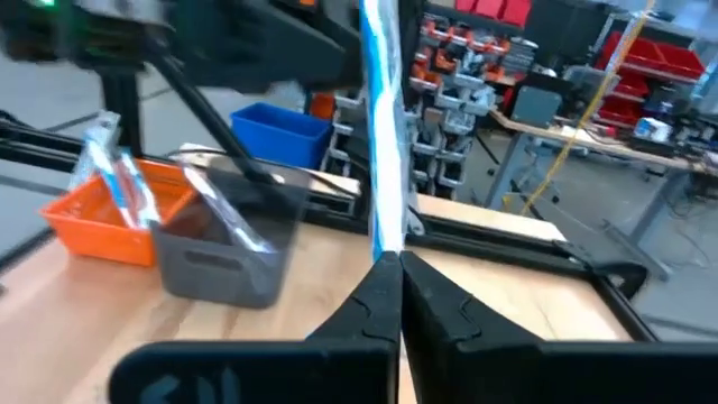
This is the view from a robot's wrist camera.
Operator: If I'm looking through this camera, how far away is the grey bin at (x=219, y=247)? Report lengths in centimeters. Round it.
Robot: 33 cm
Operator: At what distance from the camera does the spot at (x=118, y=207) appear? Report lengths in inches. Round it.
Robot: 16 in
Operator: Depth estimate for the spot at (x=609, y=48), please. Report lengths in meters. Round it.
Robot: 4.15 m
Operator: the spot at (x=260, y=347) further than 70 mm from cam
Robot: No
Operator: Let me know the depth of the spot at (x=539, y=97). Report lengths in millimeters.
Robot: 1927 mm
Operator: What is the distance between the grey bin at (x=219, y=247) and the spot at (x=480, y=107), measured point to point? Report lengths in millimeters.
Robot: 1934 mm
